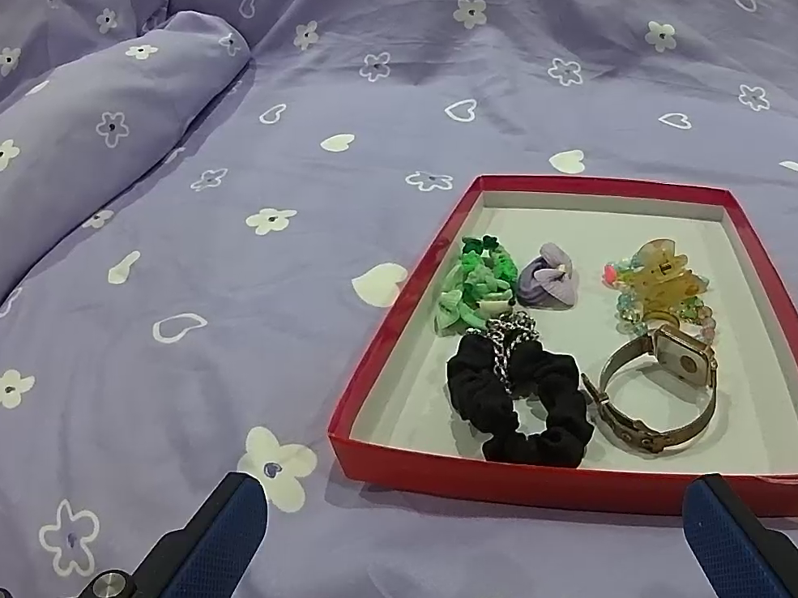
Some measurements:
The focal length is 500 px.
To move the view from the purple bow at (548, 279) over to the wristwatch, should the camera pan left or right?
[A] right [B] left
A
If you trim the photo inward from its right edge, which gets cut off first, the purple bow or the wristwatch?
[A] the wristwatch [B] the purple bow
A
